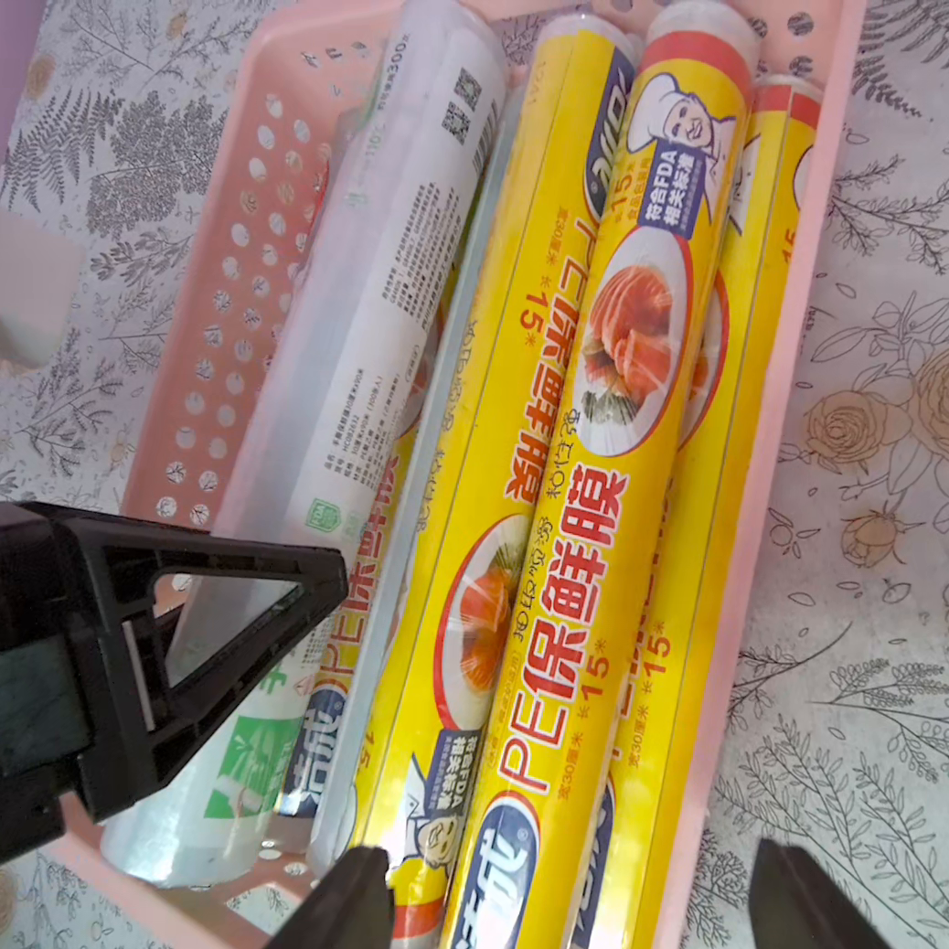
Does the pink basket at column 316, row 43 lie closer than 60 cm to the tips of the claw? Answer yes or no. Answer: yes
